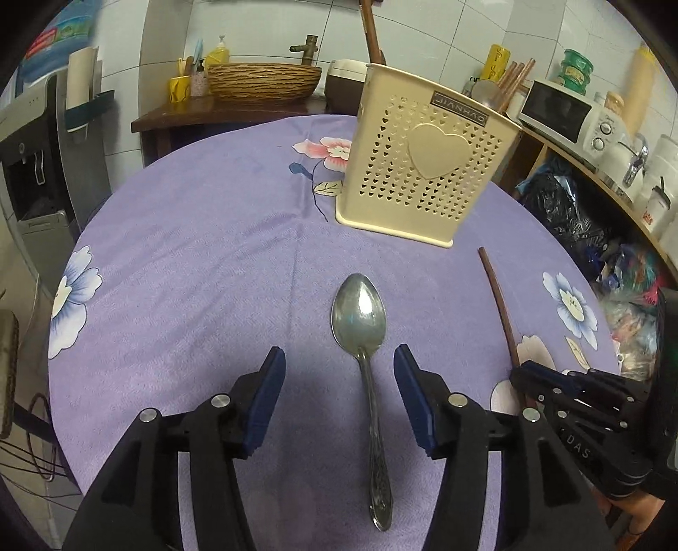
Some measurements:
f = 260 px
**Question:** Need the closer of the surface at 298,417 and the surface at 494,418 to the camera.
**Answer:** the surface at 494,418

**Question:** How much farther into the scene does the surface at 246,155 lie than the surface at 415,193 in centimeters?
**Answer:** 9 cm

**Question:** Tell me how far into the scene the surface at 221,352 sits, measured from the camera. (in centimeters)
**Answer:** 14 cm

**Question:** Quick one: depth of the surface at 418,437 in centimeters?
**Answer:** 8 cm

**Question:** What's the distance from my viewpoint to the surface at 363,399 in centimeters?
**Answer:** 14 cm

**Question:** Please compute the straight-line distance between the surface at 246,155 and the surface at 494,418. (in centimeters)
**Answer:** 38 cm

